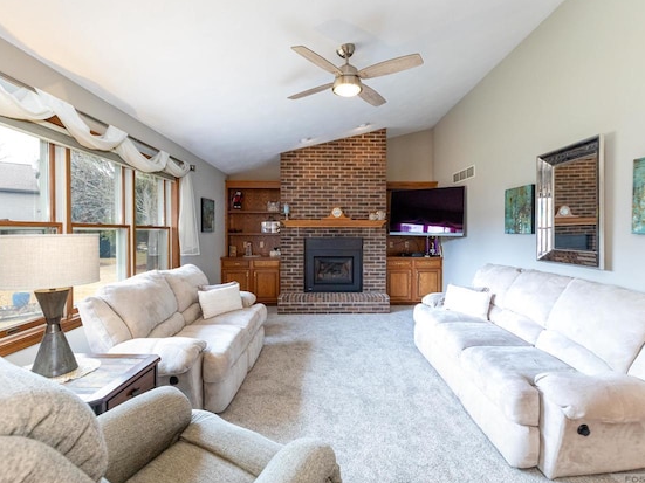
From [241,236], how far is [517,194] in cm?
463

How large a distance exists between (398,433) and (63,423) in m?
2.00

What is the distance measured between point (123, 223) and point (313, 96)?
234 cm

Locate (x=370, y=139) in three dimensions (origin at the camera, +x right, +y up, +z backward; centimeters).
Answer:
(84, 176, -568)

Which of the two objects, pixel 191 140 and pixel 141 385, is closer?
pixel 141 385

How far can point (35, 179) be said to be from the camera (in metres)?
2.32

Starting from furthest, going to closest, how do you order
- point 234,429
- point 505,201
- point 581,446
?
point 505,201 → point 581,446 → point 234,429

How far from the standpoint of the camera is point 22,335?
2.12m

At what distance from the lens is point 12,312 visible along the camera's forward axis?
2153mm

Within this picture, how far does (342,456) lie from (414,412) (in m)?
0.72

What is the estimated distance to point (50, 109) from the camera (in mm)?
2119

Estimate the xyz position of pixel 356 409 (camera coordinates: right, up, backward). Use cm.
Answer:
(25, -124, -241)

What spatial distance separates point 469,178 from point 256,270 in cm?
372

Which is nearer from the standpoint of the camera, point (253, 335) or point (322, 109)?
point (253, 335)

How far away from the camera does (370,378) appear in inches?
115

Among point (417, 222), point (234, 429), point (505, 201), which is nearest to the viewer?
point (234, 429)

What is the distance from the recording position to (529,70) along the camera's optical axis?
3.30 meters

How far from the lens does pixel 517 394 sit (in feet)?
5.71

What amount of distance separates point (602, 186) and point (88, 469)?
10.6ft

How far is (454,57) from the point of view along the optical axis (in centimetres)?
351

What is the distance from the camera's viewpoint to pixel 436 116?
219 inches

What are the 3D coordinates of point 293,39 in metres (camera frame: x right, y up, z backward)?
(-0.22, 1.54, -2.52)

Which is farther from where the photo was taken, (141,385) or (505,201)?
(505,201)
